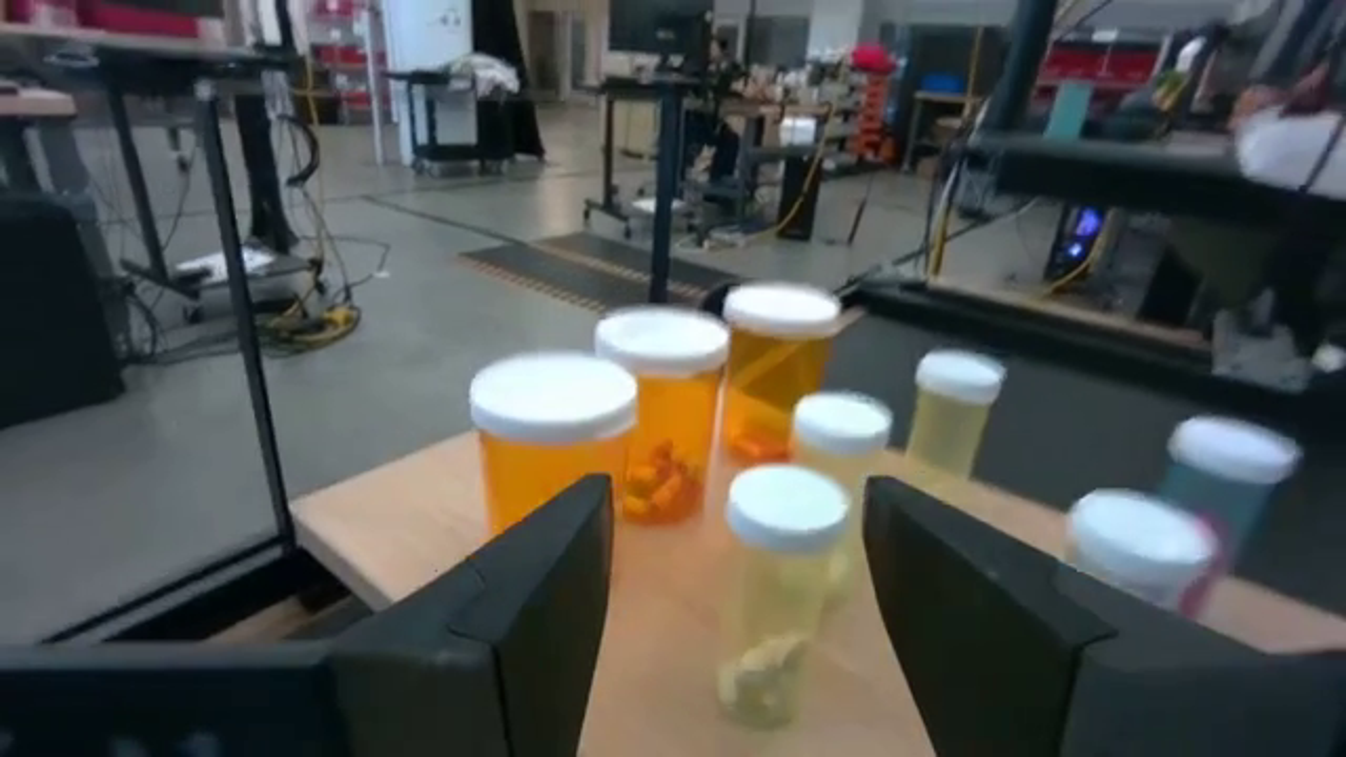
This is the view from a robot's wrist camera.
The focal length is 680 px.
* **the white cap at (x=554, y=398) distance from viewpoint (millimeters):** 184
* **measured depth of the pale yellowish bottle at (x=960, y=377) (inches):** 9.0
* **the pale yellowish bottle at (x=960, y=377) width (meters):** 0.023
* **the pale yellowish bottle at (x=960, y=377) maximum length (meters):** 0.041
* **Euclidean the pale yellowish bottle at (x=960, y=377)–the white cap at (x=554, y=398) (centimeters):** 13.5
